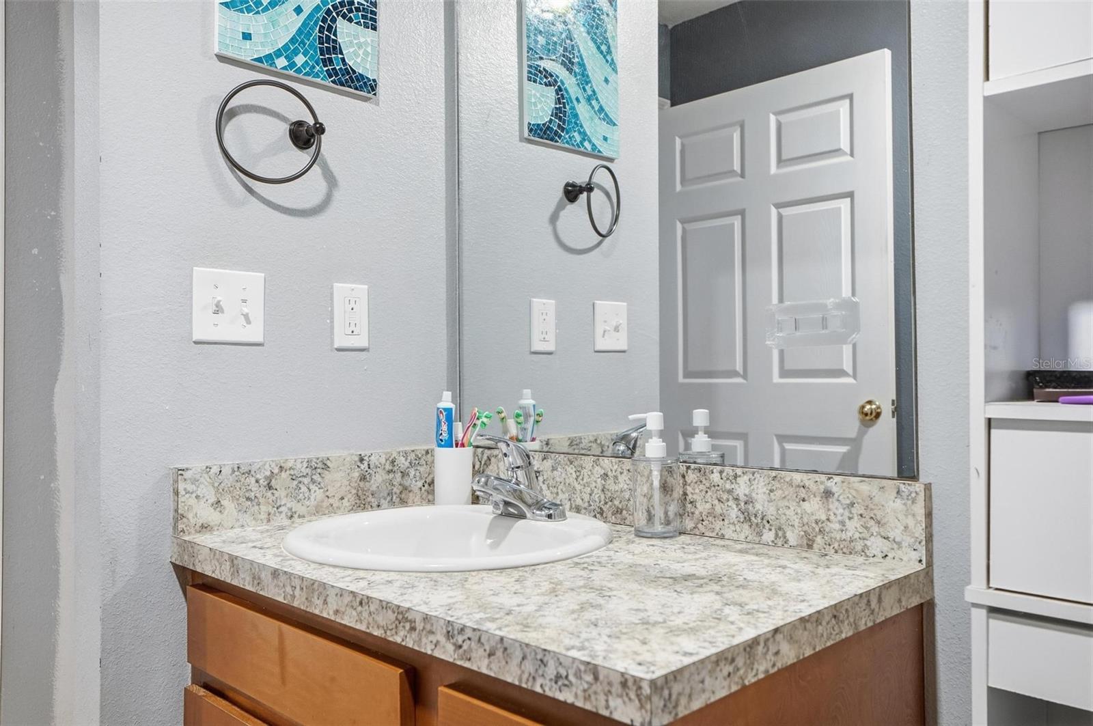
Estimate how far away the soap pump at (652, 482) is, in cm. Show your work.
Edge pixels: (653, 411), (658, 538)
Real size ≈ 18.7 cm
Size in the image = sqrt((658 - 653)^2 + (538 - 411)^2) = 127 px
Focal length ≈ 850 px
Distance = focal length * real size / size in the image = 850 * 18.7 / 127 = 125.2 cm
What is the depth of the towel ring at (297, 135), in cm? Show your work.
Edge pixels: (215, 132), (325, 132)
Real size ≈ 17.8 cm
Size in the image = 325 - 215 = 110 px
Distance = focal length * real size / size in the image = 850 * 17.8 / 110 = 137.5 cm
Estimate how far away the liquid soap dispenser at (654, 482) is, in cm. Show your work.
Edge pixels: (653, 412), (657, 537)
Real size ≈ 18.6 cm
Size in the image = sqrt((657 - 653)^2 + (537 - 412)^2) = 125 px
Distance = focal length * real size / size in the image = 850 * 18.6 / 125 = 126.5 cm
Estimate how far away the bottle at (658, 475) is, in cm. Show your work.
Edge pixels: (653, 411), (657, 538)
Real size ≈ 18.7 cm
Size in the image = sqrt((657 - 653)^2 + (538 - 411)^2) = 127 px
Distance = focal length * real size / size in the image = 850 * 18.7 / 127 = 125.2 cm
